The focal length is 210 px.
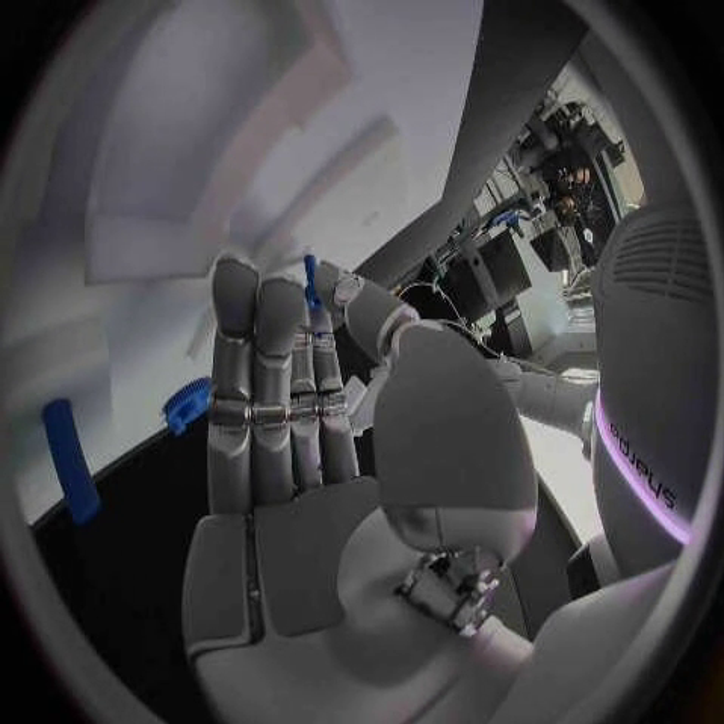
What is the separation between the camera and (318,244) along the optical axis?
12.6cm

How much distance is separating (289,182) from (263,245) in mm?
34

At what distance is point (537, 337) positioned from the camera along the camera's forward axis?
2457 millimetres

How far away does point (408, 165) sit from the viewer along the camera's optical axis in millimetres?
106

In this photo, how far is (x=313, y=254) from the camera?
0.136m

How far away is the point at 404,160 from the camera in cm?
9.9

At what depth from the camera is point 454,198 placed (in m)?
0.227

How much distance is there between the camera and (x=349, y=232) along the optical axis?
5.60 inches

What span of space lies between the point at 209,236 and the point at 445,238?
52.8 centimetres

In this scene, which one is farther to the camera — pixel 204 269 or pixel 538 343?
pixel 538 343

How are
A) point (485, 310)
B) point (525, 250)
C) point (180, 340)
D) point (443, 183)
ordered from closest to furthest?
point (180, 340) → point (443, 183) → point (485, 310) → point (525, 250)

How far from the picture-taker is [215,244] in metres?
0.067

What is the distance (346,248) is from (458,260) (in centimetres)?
109.8

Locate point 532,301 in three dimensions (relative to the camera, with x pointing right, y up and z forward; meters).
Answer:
(2.527, 0.712, 2.352)

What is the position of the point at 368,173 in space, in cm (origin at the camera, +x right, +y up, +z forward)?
(0.4, 8.2, 9.2)

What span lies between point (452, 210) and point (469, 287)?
0.923m

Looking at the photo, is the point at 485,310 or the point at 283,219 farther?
the point at 485,310

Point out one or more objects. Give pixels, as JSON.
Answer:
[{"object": "thin blue pin", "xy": [312, 284]}]
